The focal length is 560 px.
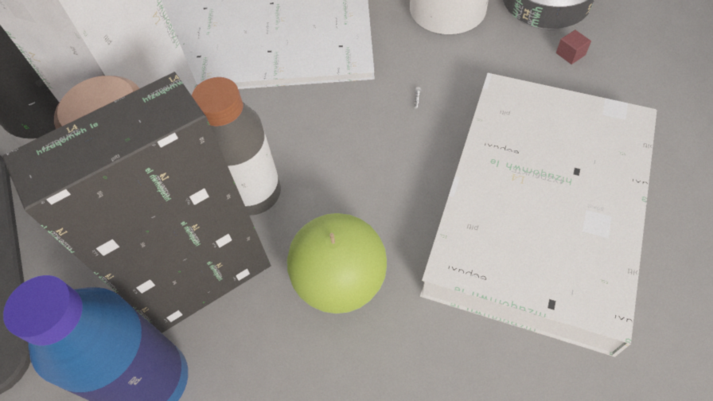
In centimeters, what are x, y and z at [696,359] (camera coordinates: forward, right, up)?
(36.9, 22.4, -10.5)

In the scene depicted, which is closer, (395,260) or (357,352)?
(357,352)

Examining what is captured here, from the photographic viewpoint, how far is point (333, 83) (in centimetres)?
51.0

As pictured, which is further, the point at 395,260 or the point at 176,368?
the point at 395,260

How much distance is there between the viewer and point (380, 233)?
429 millimetres

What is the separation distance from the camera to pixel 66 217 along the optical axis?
264 millimetres

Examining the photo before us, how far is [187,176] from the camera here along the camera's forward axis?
11.51 inches

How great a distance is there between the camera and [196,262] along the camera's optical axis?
356 millimetres

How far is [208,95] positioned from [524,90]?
0.827 ft

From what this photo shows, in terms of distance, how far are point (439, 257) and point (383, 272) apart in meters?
0.041

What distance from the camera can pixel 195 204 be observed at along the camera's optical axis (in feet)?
1.028

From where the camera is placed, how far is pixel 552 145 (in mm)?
426

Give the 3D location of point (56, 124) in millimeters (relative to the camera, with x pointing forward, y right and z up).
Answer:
(328, -175, 44)

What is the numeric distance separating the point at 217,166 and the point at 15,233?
0.790 feet

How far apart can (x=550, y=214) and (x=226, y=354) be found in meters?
0.246

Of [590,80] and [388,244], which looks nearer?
[388,244]

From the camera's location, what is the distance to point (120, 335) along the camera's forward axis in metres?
0.289
